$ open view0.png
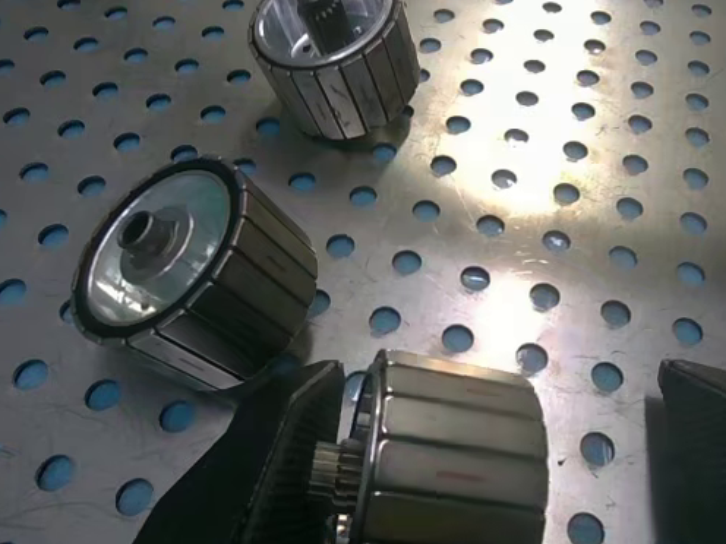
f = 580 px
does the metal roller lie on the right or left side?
left
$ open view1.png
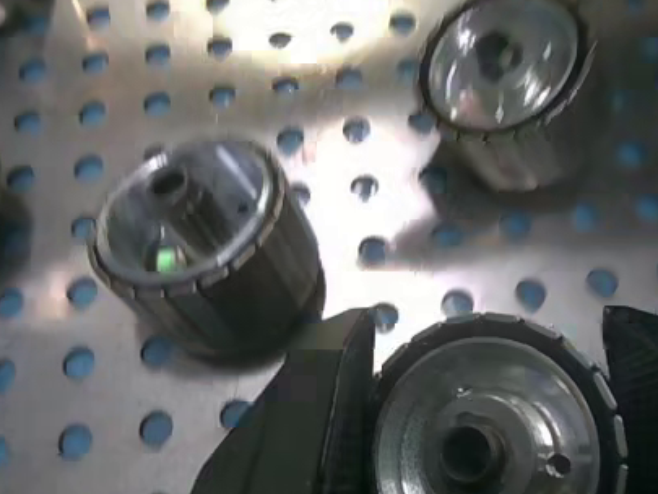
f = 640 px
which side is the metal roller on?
left
